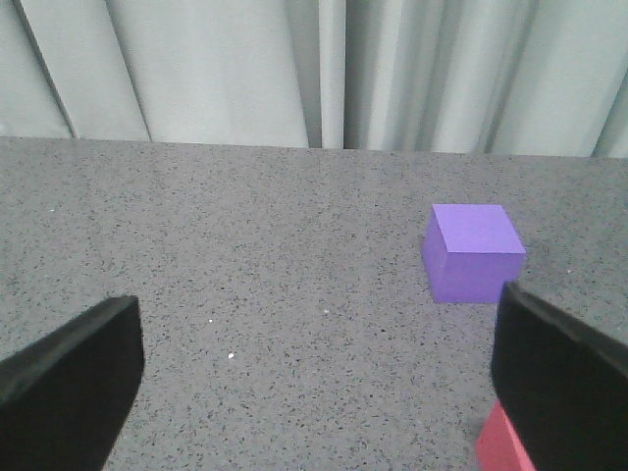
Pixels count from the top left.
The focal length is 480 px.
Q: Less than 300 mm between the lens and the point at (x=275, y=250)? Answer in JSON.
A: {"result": false}
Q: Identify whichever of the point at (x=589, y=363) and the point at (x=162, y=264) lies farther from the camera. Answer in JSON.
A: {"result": "point at (x=162, y=264)"}
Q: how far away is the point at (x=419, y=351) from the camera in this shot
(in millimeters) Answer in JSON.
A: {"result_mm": 372}
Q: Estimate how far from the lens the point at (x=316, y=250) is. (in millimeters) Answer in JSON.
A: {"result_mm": 457}
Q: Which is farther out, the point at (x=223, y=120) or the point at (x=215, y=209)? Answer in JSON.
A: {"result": "point at (x=223, y=120)"}
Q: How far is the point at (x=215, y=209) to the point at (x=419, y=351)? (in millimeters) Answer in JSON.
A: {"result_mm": 251}
